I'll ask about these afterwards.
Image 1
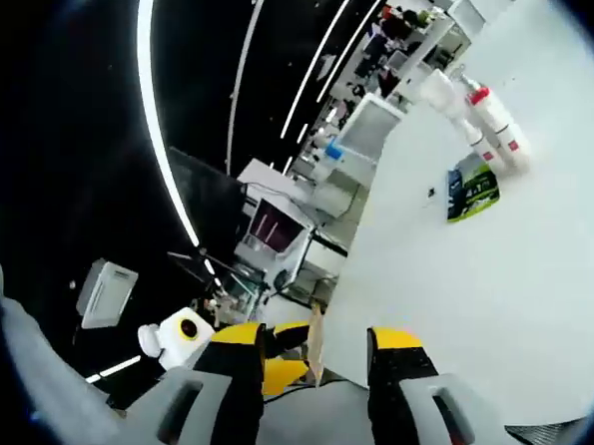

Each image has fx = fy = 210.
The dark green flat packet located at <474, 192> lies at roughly 0.25 m from the camera.
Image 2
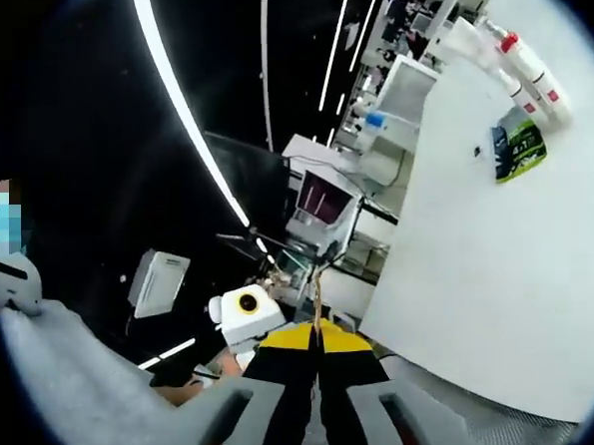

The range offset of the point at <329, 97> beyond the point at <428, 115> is 4.30 m.
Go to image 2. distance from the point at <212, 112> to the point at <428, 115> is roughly 2.53 m
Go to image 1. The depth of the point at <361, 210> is 3.14 m.
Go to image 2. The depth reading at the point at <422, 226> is 0.45 m.
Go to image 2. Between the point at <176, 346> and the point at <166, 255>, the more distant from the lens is the point at <176, 346>.
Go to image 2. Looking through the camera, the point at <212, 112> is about 2.35 m away.
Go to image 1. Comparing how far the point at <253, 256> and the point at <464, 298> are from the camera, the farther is the point at <253, 256>.
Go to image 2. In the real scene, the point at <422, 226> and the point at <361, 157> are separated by 3.49 m, point to point.
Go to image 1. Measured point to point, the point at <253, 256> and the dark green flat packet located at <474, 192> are 5.85 m apart.
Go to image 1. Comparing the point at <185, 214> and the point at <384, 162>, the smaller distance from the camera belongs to the point at <384, 162>.
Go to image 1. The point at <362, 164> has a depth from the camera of 2.87 m.
